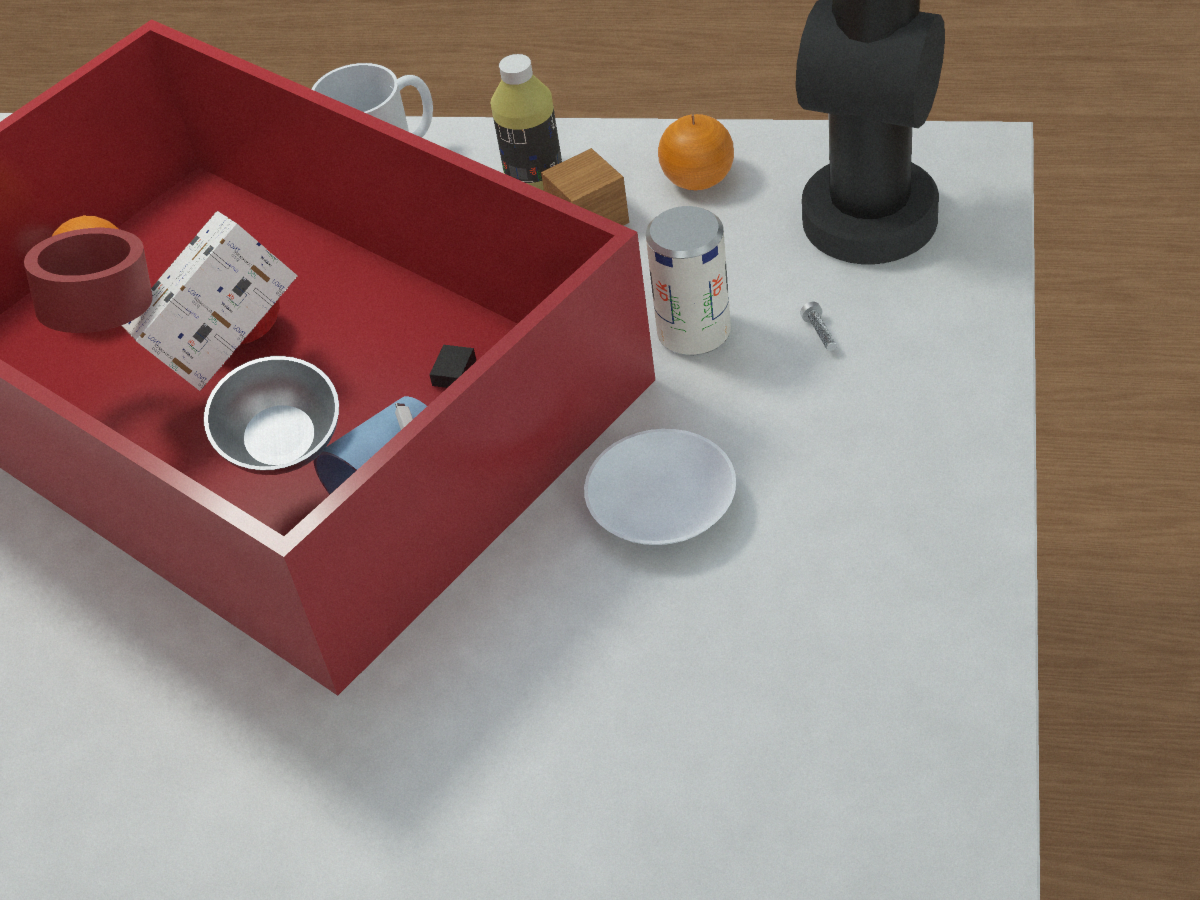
distance camera to the spot at (1023, 472) ... 1.4m.
the bowl at (272, 415) depth from viewpoint ... 1.4m.
camera range to the cube at (589, 185) ... 1.6m.
distant one of the spot at (1017, 504), the spot at (1009, 215) ... The spot at (1009, 215).
the spot at (434, 456) depth (from camera) ... 1.3m.
measured distance the spot at (1017, 504) to the cube at (589, 185) ... 0.5m.
the spot at (651, 380) camera depth ... 1.5m.
